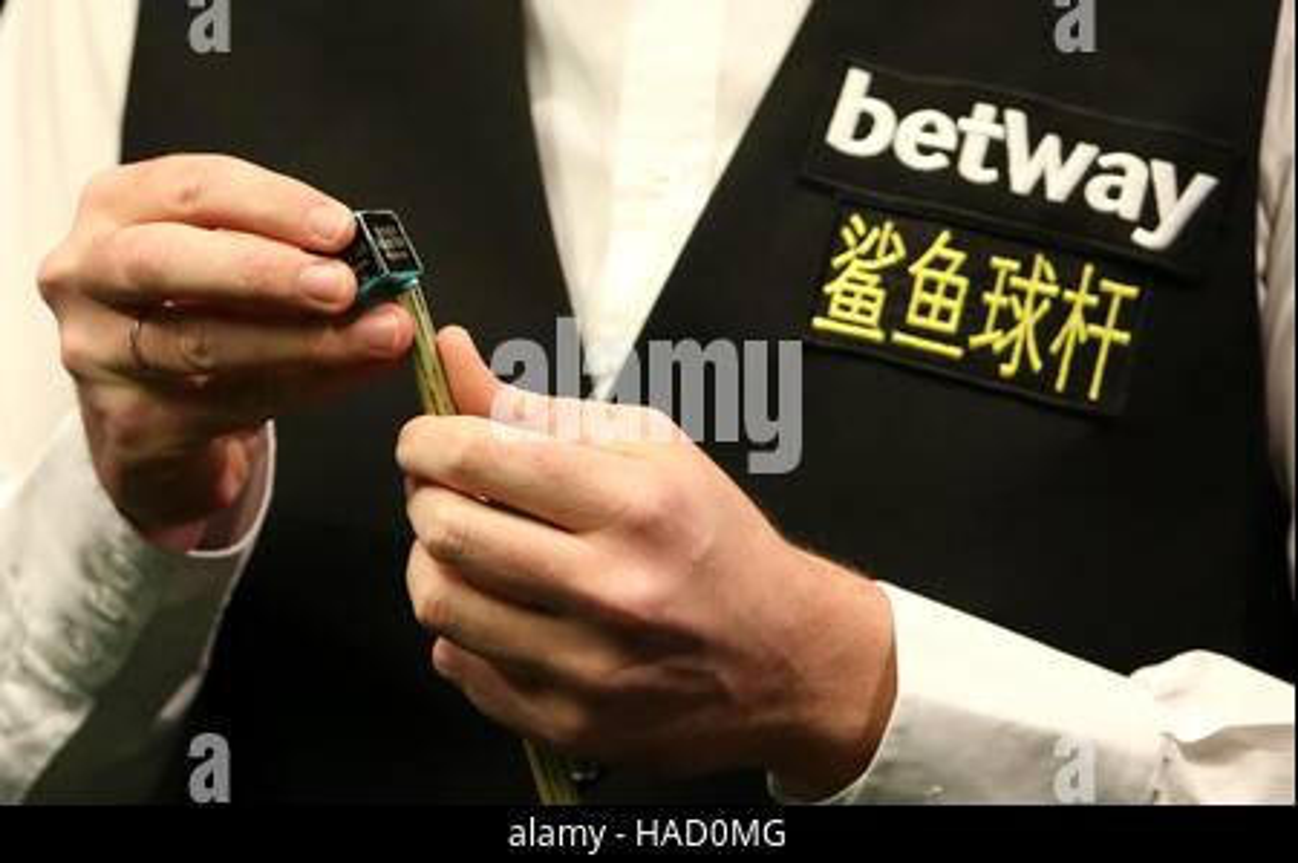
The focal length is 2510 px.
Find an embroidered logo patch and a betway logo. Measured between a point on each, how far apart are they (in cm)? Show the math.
Embroidered logo patch: pixel (1025, 168), depth ≈ 59.9 cm
Betway logo: pixel (1019, 160), depth ≈ 59.9 cm
Offset across the image ≈ 0.2 cm
Depth offset = 59.9 - 59.9 = 0.0 cm
Straight-line distance = √(offset across the image² + depth offset²) = √(0.2² + 0.0²) = 0.2 cm
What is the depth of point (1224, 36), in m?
0.59
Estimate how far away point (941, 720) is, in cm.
54.4
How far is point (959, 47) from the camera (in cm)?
59.8
